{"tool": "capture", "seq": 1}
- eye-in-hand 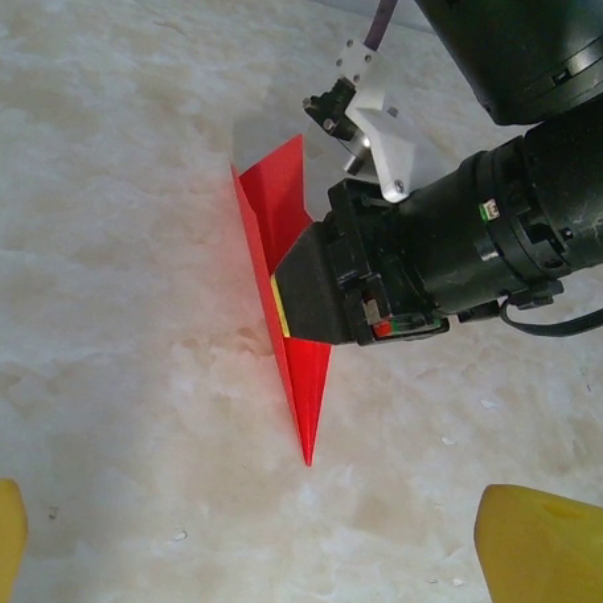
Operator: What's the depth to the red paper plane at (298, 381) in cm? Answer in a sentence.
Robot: The camera is 28.8 centimeters from the red paper plane at (298, 381).
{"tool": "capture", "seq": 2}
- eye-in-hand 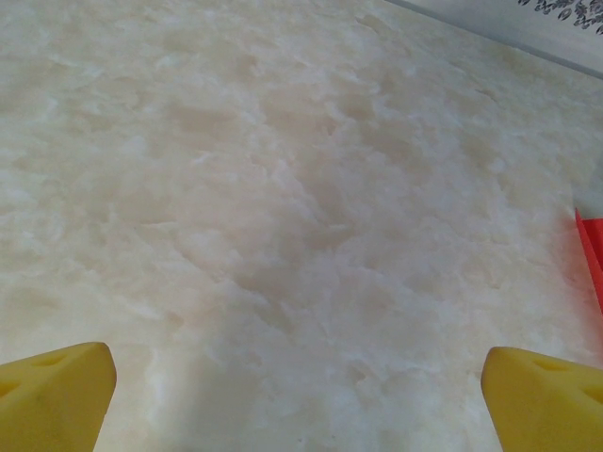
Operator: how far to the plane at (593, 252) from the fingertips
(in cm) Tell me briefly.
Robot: 35.5 centimeters, roughly.
